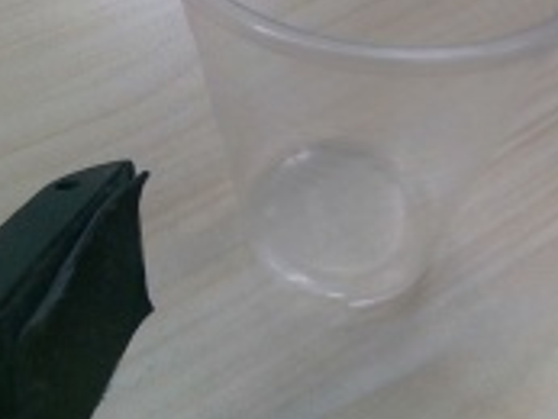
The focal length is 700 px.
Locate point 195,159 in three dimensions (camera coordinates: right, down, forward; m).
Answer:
(-0.021, -0.013, 0.186)

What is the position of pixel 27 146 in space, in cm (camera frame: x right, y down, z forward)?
(-6.5, -1.7, 18.7)

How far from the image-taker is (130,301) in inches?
3.82

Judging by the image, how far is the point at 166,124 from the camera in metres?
0.191

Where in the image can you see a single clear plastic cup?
[378,11]

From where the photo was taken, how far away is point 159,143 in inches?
7.40

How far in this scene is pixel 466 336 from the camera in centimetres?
16.1

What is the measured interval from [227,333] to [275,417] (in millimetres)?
22

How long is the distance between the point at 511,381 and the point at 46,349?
0.113 m

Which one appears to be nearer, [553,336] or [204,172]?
[553,336]

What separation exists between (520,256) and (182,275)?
0.271 ft

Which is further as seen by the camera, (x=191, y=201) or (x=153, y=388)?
(x=191, y=201)

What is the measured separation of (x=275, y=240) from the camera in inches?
6.81

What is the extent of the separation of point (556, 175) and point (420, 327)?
0.196ft

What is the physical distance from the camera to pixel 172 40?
207mm

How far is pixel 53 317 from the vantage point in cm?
7.5

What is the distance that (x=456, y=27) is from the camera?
0.698 ft
